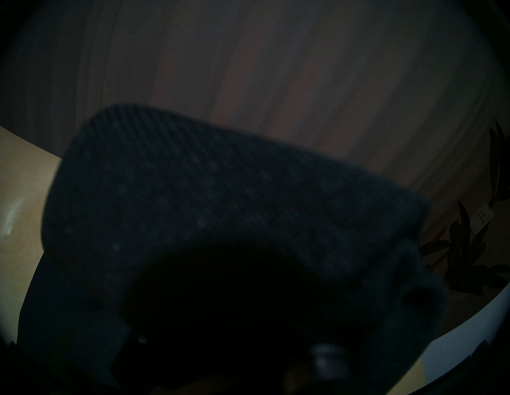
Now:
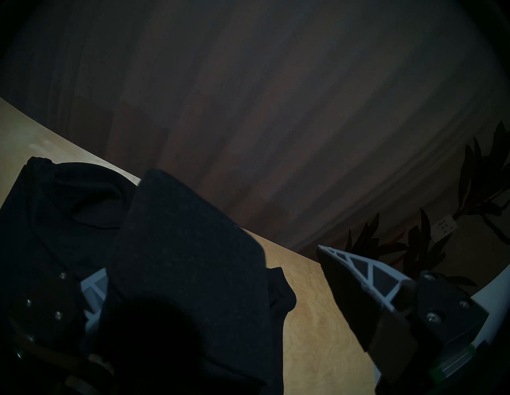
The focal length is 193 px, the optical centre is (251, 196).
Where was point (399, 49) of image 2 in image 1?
[410, 42]
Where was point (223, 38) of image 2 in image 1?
[238, 60]
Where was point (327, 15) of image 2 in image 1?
[335, 21]
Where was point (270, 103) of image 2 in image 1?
[291, 116]
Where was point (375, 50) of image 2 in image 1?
[388, 47]
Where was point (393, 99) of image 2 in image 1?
[414, 93]
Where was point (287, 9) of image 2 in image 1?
[294, 21]
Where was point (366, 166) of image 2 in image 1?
[397, 164]
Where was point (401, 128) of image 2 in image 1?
[427, 121]
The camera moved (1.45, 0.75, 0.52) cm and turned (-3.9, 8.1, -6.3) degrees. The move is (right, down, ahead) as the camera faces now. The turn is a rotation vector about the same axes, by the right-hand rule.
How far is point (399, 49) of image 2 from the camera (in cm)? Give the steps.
Match in image 1: (410, 42)
Lens distortion: too large to triangulate
Depth ≈ 52.5 cm
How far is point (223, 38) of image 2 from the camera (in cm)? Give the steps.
Match in image 1: (238, 60)
Lens distortion: too large to triangulate
Depth ≈ 57.6 cm
